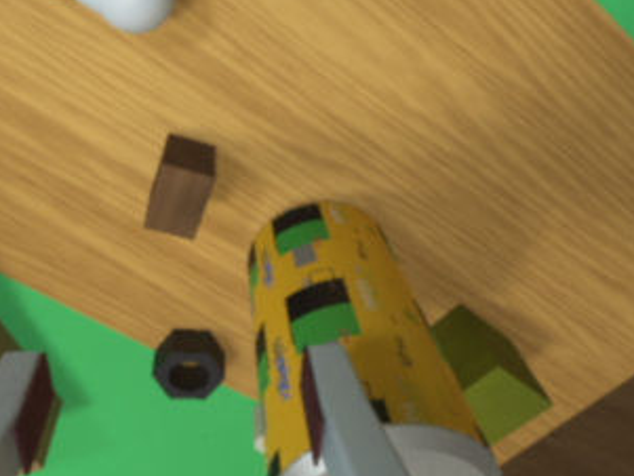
the can near 397,361 range from camera: 168 mm
farther from camera (the block near 182,186 vs the nut near 188,373): the nut
relative depth the spot at 533,165 wrt the spot at 32,7: 76 mm
